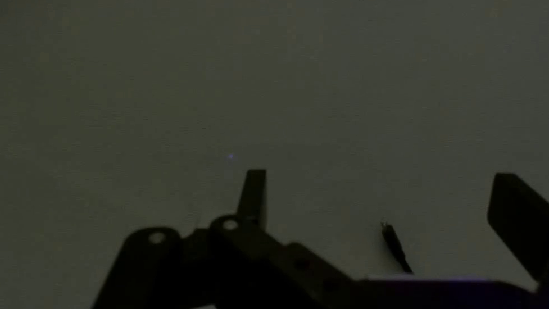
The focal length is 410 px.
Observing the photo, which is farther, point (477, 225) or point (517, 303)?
point (477, 225)

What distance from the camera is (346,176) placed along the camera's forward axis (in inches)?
9.25

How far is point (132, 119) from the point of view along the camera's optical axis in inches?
9.19

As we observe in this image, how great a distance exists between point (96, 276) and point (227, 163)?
0.092 metres

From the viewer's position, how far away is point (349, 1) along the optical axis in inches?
9.23

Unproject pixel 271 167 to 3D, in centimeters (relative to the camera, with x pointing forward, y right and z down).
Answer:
(23.5, -0.1, 0.7)

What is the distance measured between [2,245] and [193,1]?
16.6 cm

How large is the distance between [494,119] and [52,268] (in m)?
0.261

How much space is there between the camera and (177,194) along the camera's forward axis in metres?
0.234

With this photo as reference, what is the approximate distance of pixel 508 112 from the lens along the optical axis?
0.235 m

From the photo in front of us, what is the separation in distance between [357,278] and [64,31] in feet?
0.696

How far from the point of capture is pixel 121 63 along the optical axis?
9.17 inches

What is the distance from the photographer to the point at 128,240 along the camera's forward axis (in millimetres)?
111

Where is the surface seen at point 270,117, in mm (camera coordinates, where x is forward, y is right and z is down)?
(235, -2, -21)

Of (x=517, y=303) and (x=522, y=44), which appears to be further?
(x=522, y=44)

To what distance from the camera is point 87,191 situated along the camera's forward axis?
233mm

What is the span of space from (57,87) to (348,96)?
160 mm

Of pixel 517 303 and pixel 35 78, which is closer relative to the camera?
pixel 517 303

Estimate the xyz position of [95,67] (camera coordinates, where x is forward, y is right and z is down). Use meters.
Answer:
(0.232, -0.097, -0.048)

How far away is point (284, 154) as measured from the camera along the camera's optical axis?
0.235 m
